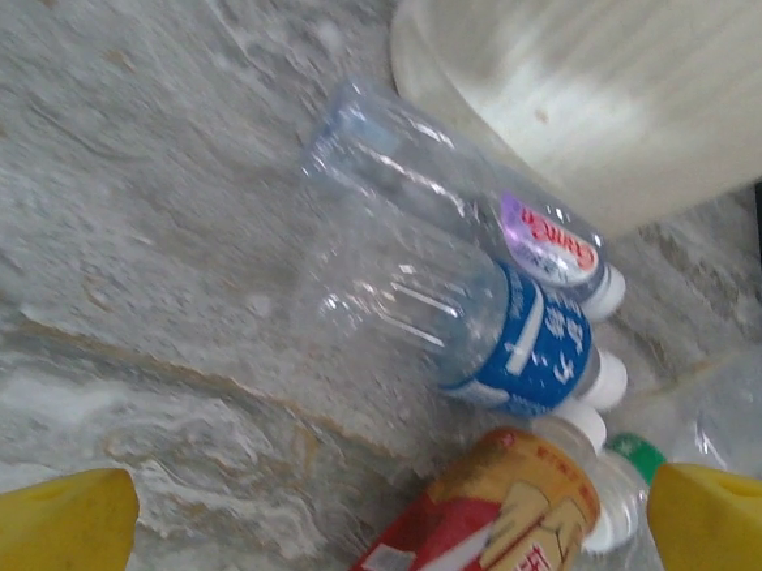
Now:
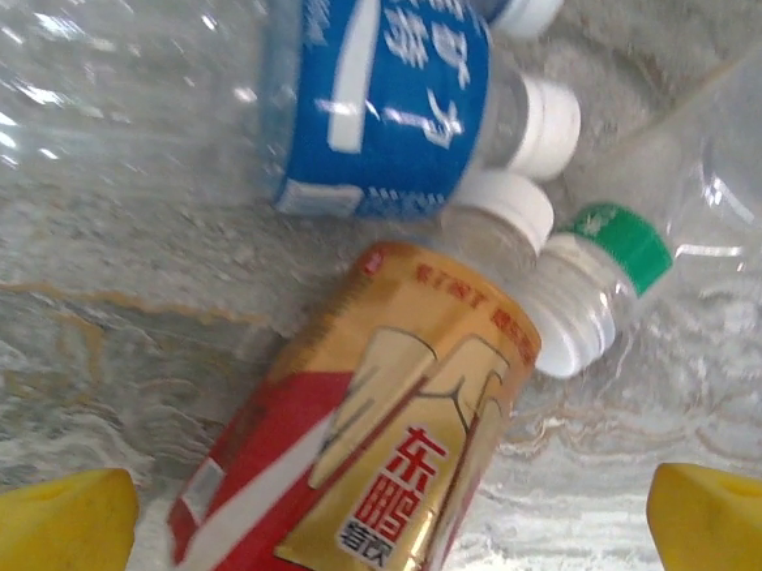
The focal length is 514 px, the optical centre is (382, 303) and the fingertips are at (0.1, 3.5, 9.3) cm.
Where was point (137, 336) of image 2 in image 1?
[335, 451]
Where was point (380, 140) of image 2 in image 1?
[531, 371]
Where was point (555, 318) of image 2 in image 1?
[602, 504]
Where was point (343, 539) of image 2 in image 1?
out of view
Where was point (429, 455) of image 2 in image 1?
[541, 566]
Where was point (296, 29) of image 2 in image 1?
[505, 308]
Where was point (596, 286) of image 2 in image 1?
[629, 488]
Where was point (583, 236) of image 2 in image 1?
[620, 454]
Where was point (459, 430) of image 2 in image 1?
[558, 556]
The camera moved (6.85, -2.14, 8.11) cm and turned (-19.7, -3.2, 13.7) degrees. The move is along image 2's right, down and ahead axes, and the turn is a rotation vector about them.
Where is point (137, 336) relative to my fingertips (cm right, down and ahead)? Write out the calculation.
In image 1: (335, 451)
Lens distortion: small
With the camera's turn undone = (335, 451) rotated by (19.7, 3.2, -13.7) degrees = (379, 275)
Disparity in x = 379 - 137 = 242 px
Pixels from centre = 379 - 382 = -3 px
Depth = (focal length * move right - pixels from centre * move ahead) / disparity = (514 * 6.85 - (-3) * 8.11) / 242 = (3520.9 - (-24.33)) / 242 = 3545.23 / 242 = 14.6 cm
Right of the camera = (x - centre x) * depth / focal length = (137 - 382) * 14.6 / 514 = -7.0 cm
Down from the camera = (y - centre y) * depth / focal length = (336 - 303) * 14.6 / 514 = 0.9 cm
Offset = (right, down, depth) - fingertips = (-7.0, 0.9, 14.6) - (0.1, 3.5, 9.3) = (-7.1, -2.6, 5.3) cm
Between the fingers? no
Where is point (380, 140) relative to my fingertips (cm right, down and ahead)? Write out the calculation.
In image 1: (531, 371)
Lens distortion: small
With the camera's turn undone = (531, 371) rotated by (19.7, 3.2, -13.7) degrees = (558, 150)
Disparity in x = 558 - 380 = 178 px
Pixels from centre = 558 - 382 = 176 px
Depth = (focal length * move right - pixels from centre * move ahead) / disparity = (514 * 6.85 - 176 * 8.11) / 178 = (3520.9 - 1427.36) / 178 = 2093.54 / 178 = 11.8 cm
Right of the camera = (x - centre x) * depth / focal length = (380 - 382) * 11.8 / 514 = 0.0 cm
Down from the camera = (y - centre y) * depth / focal length = (140 - 303) * 11.8 / 514 = -3.7 cm
Offset = (right, down, depth) - fingertips = (0.0, -3.7, 11.8) - (0.1, 3.5, 9.3) = (-0.1, -7.2, 2.5) cm
Between the fingers? no
